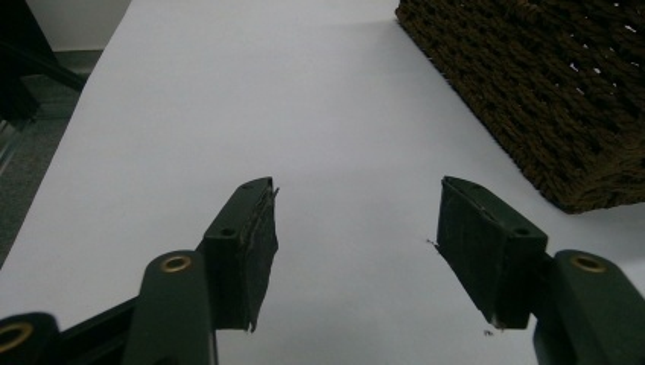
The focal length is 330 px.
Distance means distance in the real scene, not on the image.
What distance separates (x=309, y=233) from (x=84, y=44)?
1.516 meters

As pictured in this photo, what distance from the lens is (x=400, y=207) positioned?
183mm

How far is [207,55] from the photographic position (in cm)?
28.3

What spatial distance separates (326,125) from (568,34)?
0.465ft

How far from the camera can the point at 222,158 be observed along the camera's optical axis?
0.203 m

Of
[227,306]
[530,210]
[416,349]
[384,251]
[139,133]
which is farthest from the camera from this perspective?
[139,133]

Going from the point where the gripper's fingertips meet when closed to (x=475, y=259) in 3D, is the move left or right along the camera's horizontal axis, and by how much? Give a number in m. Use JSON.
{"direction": "right", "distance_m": 0.029}

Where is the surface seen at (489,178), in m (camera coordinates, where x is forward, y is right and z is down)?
(0.200, 0.101, -0.003)

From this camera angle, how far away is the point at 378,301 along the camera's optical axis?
0.484 feet

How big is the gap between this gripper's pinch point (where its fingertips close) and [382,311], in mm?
60

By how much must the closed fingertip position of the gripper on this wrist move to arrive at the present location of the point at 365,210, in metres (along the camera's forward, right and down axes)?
(0.067, 0.014, 0.008)

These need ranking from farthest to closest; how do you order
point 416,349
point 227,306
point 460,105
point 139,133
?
1. point 460,105
2. point 139,133
3. point 416,349
4. point 227,306

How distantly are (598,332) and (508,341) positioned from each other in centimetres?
10.3

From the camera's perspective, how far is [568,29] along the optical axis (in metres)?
0.168

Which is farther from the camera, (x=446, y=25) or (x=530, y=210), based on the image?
(x=446, y=25)

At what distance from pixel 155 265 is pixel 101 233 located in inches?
4.95

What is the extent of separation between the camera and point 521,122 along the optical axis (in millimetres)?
201

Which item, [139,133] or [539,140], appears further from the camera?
[139,133]

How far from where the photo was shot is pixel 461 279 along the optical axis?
0.293ft

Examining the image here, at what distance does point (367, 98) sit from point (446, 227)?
172 mm

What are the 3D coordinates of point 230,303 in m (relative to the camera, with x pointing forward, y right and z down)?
(0.074, -0.021, 0.027)

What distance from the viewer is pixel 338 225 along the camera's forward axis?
0.173 meters

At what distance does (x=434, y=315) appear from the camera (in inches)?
5.68

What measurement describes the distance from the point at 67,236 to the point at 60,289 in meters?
0.029

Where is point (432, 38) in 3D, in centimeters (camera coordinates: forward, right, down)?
(27.9, 9.3, -12.2)

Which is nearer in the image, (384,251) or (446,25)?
(384,251)

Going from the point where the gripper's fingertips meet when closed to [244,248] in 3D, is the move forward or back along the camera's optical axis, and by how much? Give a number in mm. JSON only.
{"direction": "back", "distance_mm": 42}
